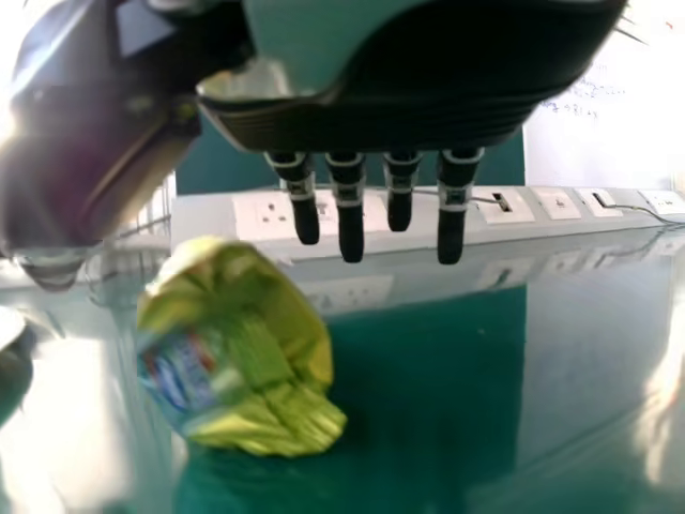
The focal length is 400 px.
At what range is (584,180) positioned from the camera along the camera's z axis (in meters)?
0.835

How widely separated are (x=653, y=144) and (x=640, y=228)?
0.370 meters

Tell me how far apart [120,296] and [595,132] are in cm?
99.2

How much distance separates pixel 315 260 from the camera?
509 mm

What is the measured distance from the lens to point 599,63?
33.19 inches

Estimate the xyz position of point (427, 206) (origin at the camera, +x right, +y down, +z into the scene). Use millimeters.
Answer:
(96, -79, 615)

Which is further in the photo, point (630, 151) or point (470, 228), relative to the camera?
point (630, 151)

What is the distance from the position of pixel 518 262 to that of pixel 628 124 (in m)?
0.742

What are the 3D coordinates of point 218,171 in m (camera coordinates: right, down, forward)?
(-0.218, -0.127, 0.568)

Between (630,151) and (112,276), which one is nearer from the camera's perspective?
(112,276)

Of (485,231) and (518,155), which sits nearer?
(485,231)

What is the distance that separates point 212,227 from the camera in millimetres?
511

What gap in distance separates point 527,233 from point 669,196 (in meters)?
0.607

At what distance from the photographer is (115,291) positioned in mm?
375

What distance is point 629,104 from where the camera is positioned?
899mm

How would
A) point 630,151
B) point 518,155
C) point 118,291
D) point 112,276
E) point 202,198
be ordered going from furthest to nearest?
point 630,151 > point 518,155 > point 202,198 > point 112,276 > point 118,291

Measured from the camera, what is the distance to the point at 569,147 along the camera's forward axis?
0.816 meters

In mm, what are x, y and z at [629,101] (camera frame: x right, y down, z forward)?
(706, -418, 897)

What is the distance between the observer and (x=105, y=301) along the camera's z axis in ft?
1.100

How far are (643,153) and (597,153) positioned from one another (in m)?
0.221

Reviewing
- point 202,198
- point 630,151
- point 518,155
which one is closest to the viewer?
point 202,198

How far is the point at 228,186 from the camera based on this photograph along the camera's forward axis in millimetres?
574

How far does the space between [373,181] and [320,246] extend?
163 millimetres
